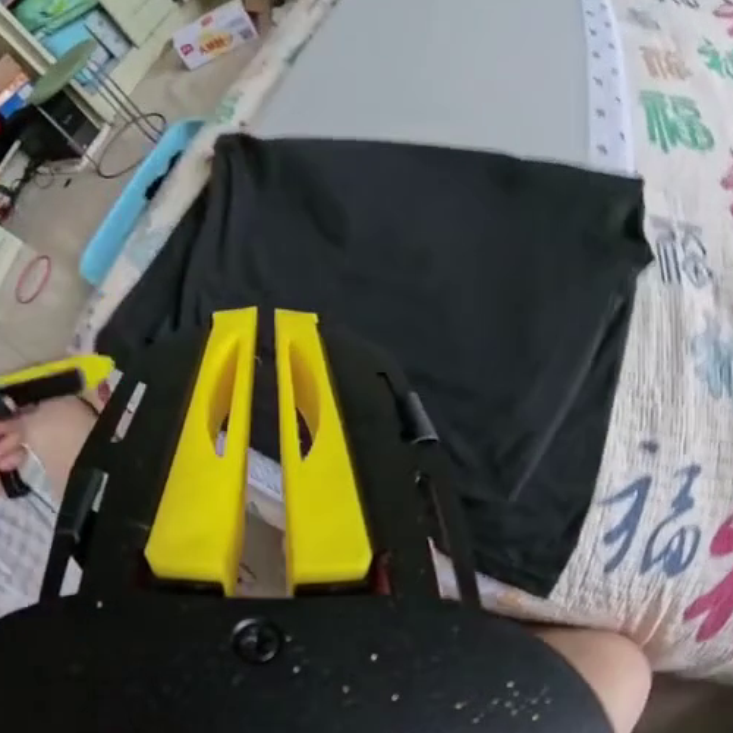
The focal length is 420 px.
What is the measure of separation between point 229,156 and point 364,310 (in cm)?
33.6

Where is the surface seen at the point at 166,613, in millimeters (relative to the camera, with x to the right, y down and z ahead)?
(-25, 34, 47)

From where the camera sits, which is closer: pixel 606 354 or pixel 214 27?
pixel 606 354

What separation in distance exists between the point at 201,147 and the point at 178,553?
2.365 feet

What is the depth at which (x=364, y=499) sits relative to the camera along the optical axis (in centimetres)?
7.3

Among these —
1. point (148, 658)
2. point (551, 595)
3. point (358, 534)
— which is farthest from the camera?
point (551, 595)

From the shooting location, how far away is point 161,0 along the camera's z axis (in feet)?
5.618

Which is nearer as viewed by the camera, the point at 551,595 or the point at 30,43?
the point at 551,595

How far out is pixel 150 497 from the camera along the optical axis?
0.065 m

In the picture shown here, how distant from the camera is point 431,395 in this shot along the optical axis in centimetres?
38.7

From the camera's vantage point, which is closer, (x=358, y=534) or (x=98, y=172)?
(x=358, y=534)

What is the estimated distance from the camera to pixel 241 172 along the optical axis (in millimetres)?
526

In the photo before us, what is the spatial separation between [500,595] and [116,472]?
1.265 ft

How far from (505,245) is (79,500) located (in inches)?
16.67

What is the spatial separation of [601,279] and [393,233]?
220mm

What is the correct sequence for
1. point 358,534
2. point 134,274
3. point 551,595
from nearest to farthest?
point 358,534 < point 551,595 < point 134,274

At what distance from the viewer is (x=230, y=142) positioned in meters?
0.541

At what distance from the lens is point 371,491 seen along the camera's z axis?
7.4 centimetres

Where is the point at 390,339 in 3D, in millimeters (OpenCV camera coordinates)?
(24, -26, 408)

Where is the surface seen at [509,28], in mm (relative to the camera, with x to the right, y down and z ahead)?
(263, -520, 521)

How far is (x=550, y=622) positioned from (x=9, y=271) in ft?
7.964

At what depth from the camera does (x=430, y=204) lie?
0.441 metres

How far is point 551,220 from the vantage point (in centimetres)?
39.9
